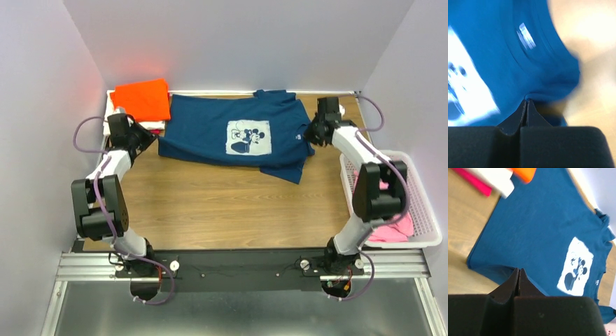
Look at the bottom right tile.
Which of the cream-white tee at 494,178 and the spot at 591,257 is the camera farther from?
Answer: spot at 591,257
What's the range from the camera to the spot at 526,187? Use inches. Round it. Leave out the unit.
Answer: 11
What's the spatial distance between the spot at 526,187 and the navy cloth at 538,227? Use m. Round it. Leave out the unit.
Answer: 0.09
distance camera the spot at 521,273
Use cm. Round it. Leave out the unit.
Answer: 12
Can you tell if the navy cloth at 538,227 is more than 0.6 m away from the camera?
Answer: nope
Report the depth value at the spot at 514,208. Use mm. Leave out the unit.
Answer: 267
